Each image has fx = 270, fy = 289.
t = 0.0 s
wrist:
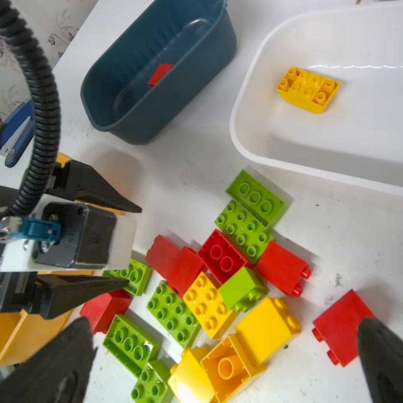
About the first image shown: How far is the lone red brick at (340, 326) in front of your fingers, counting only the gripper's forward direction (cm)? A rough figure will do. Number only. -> 7
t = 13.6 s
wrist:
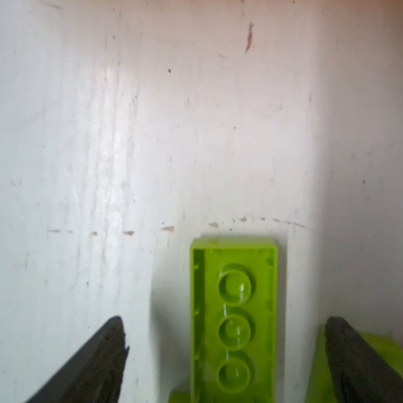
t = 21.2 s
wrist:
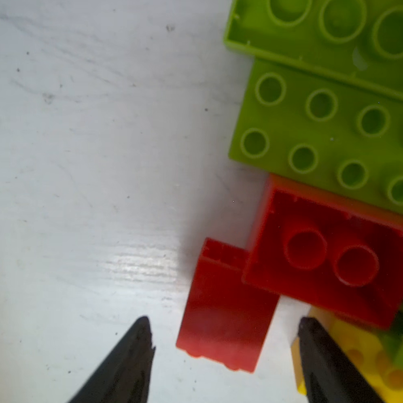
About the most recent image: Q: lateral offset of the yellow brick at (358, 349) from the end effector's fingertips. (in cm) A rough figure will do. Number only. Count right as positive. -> 5
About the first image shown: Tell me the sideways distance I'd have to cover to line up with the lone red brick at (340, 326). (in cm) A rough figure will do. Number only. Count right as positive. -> 9
